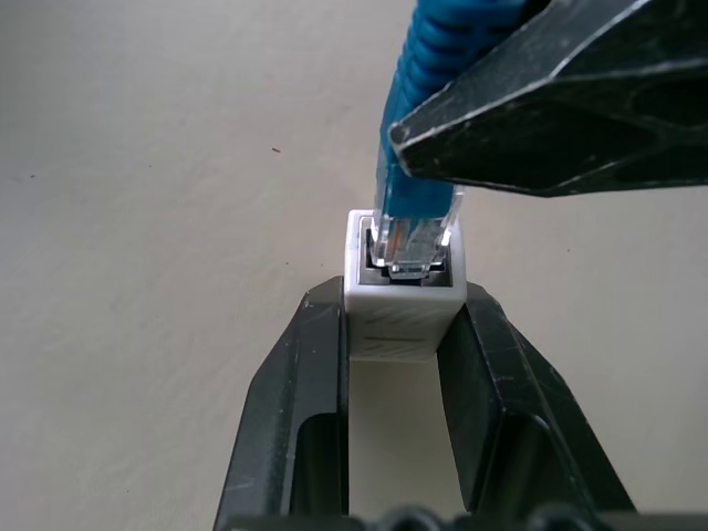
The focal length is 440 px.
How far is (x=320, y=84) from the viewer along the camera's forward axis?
0.123 m

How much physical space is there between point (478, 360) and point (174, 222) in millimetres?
78

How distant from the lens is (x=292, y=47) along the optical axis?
12.5 centimetres

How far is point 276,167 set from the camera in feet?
0.375

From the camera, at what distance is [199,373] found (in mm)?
99

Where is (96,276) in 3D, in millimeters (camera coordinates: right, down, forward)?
(-60, 2, 101)

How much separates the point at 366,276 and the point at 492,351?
0.96 inches

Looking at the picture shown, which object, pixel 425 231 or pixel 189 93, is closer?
pixel 425 231

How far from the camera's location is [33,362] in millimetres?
94

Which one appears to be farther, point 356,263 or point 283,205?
point 283,205

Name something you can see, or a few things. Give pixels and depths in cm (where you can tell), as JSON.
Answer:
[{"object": "blue cable", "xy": [415, 227]}, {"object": "white coupler", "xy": [401, 301], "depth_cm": 7.6}]

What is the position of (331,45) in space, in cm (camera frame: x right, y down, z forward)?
(-0.7, -6.5, 12.7)

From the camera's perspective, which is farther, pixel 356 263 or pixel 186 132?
pixel 186 132

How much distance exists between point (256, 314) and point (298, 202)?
0.100ft

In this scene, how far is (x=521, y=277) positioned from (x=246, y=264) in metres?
0.071

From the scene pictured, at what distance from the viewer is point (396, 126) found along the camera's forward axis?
0.194 feet

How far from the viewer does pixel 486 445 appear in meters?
0.062

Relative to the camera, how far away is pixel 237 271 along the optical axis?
0.106m
